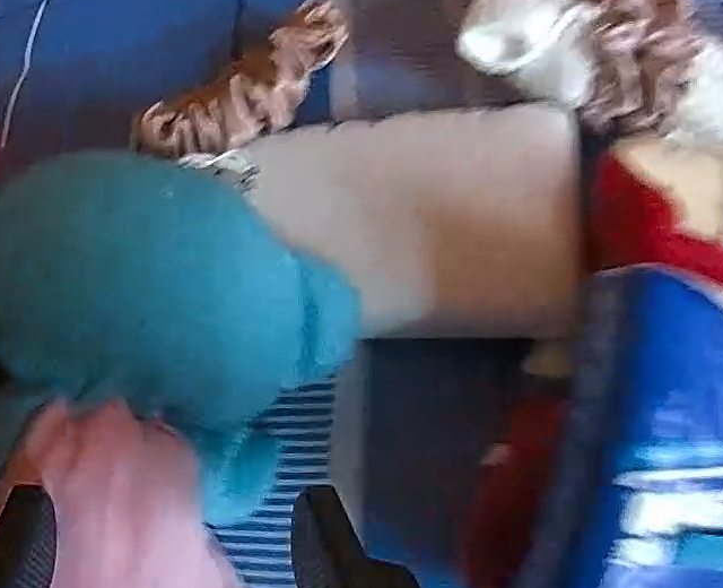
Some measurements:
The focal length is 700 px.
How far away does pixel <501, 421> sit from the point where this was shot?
Approx. 6.1 inches
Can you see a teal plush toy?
Yes
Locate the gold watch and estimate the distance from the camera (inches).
Not visible
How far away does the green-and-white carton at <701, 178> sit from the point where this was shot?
Not in view
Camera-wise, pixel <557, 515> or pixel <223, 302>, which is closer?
Pixel <557, 515>
